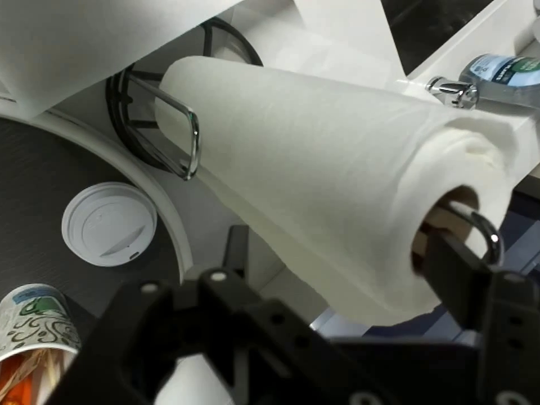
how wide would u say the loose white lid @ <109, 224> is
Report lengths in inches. Close to 3.5 in.
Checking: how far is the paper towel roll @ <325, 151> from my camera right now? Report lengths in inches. Approximately 7.7 in.
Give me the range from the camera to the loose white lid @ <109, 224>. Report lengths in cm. That's 40.9 cm.
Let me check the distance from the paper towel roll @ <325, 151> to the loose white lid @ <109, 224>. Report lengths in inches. Estimated: 11.2 in.
